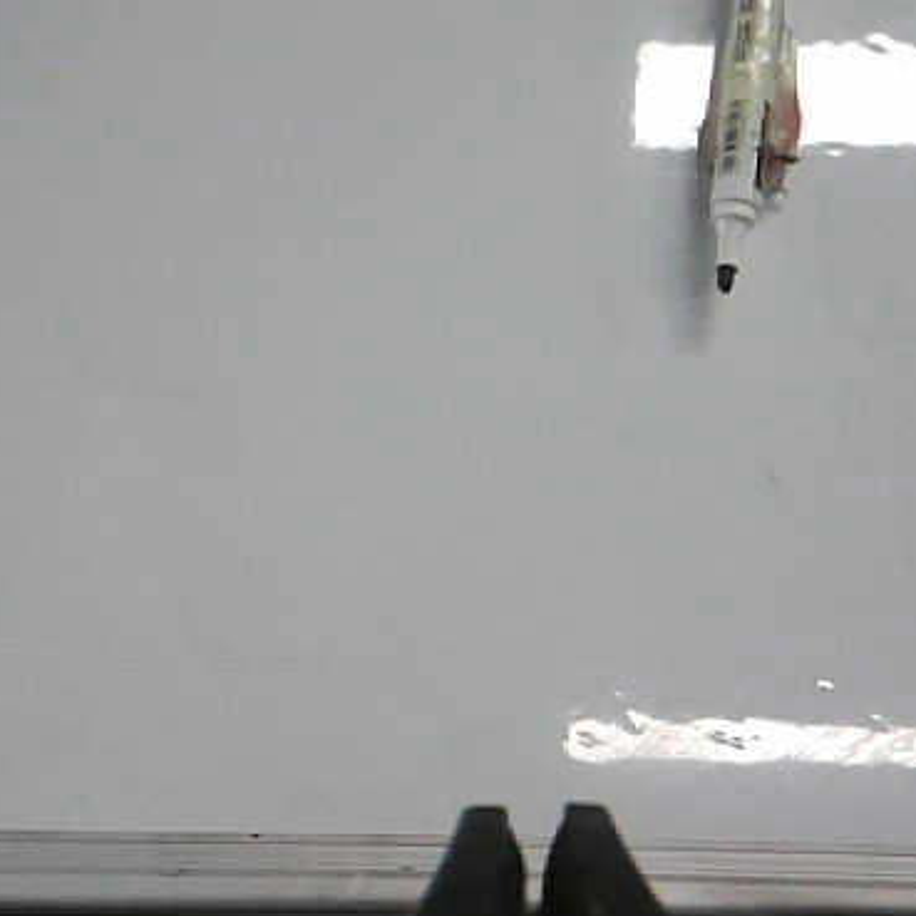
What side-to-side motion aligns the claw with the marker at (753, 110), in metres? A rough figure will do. right by 0.07 m
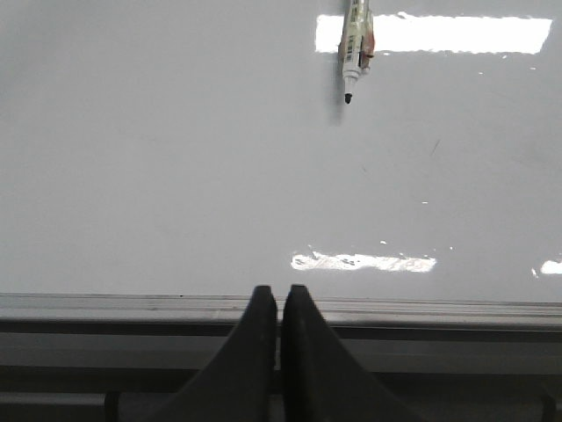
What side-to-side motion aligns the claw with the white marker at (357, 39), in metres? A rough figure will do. right by 0.07 m
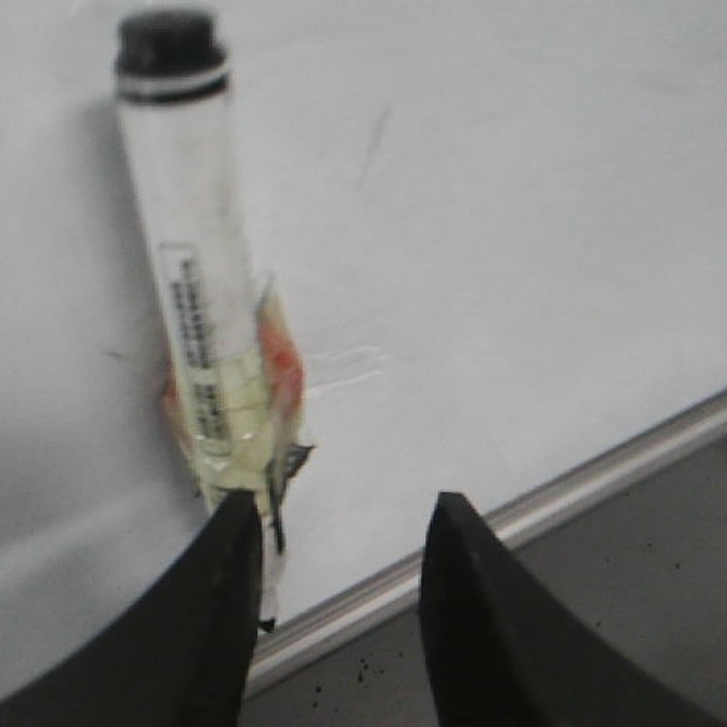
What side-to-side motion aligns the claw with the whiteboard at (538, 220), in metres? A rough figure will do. right by 0.05 m
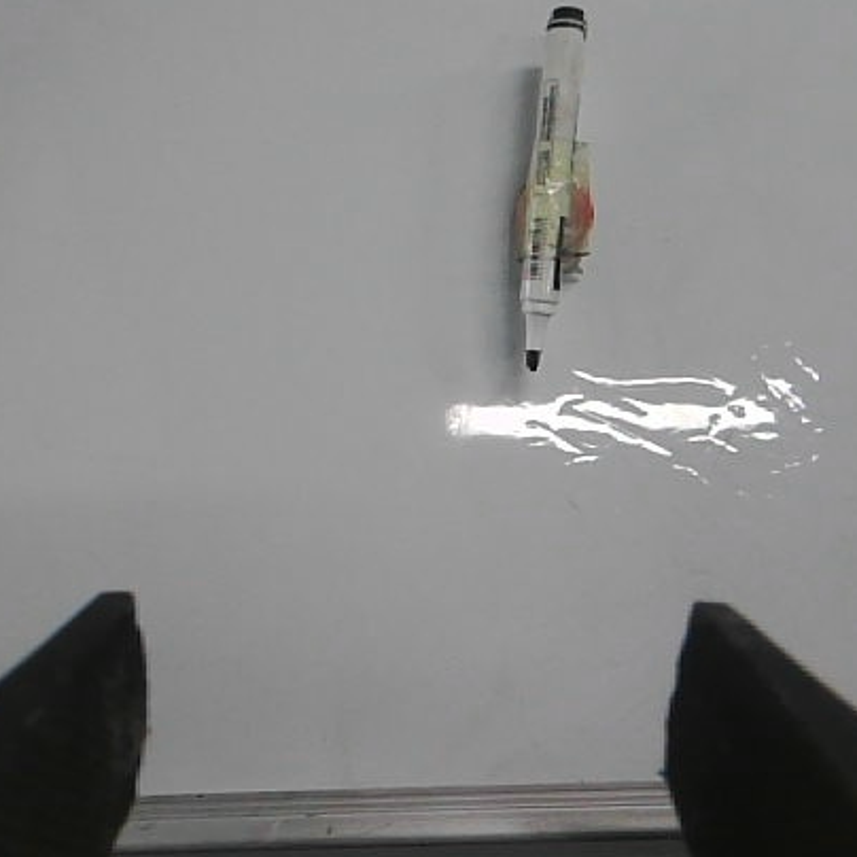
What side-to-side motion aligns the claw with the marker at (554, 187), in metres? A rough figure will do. right by 0.06 m
